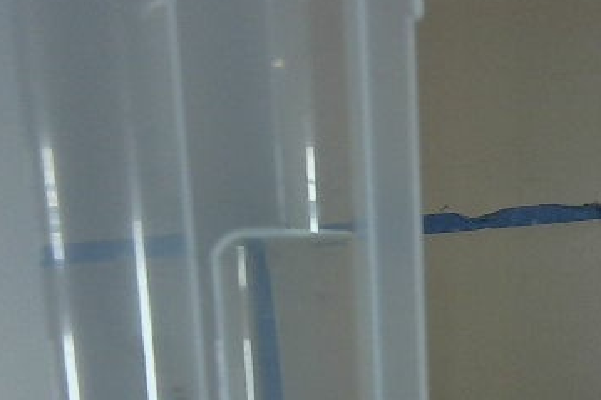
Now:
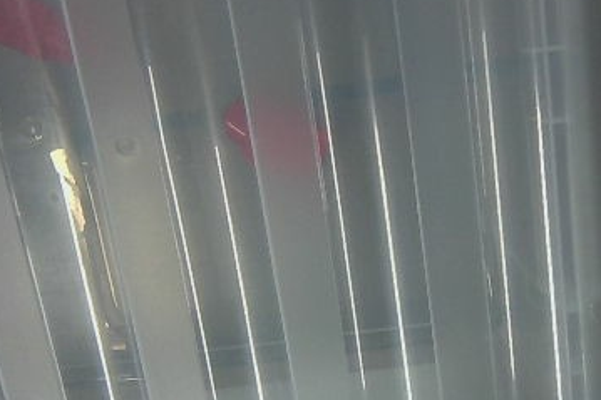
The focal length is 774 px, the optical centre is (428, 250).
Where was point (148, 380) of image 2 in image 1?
out of view
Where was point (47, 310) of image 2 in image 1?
out of view
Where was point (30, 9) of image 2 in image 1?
out of view
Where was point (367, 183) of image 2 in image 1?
out of view
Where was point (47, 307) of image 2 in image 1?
out of view
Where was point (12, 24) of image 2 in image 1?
out of view
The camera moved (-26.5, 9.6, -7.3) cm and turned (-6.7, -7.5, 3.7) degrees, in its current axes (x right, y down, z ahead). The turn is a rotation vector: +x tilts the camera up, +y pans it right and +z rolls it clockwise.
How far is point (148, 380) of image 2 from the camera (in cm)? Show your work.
Same point in image 1: out of view, so can't triangulate
Depth by eye ≈ 33.8 cm
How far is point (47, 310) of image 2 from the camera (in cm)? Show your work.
Same point in image 1: out of view, so can't triangulate
Depth by eye ≈ 33.1 cm
